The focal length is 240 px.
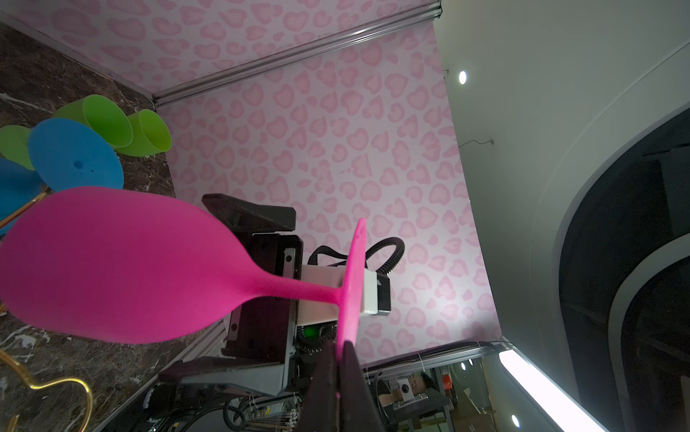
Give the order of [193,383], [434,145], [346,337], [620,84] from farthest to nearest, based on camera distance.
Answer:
1. [620,84]
2. [434,145]
3. [193,383]
4. [346,337]

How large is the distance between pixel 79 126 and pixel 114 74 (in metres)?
0.64

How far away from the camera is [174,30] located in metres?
0.60

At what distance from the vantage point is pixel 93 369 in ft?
1.49

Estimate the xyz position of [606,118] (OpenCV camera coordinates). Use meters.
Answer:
(1.529, -0.510, 1.358)

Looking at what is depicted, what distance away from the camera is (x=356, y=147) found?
818mm

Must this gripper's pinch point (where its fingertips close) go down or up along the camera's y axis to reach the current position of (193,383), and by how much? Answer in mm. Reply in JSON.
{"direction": "down", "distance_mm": 34}

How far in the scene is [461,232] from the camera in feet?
2.68

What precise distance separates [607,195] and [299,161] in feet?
7.71

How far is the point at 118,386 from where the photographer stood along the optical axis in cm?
48.8

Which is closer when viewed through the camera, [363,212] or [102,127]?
[102,127]

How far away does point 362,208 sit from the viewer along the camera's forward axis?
0.83 m

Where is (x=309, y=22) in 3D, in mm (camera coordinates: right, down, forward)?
(-73, -519, 693)

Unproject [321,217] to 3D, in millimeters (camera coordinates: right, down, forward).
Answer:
(-50, 6, 841)

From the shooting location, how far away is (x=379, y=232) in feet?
2.74

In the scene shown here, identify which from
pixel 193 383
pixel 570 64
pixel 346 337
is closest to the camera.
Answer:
pixel 346 337

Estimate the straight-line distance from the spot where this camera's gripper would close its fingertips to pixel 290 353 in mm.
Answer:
128

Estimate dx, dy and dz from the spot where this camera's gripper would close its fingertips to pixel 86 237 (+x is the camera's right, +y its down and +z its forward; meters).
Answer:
(-0.106, -0.042, 0.009)

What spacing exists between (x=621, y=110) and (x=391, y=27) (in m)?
1.45

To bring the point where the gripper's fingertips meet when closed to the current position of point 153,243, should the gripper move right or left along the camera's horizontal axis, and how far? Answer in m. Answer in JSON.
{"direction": "left", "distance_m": 0.083}

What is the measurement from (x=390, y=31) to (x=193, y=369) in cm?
93.0

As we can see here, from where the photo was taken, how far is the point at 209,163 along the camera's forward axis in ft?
2.77

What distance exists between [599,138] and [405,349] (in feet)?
5.46

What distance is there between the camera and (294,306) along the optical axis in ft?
0.69

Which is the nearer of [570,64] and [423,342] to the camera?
[423,342]

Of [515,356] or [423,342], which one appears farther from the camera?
[423,342]

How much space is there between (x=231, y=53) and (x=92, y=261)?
0.81 metres
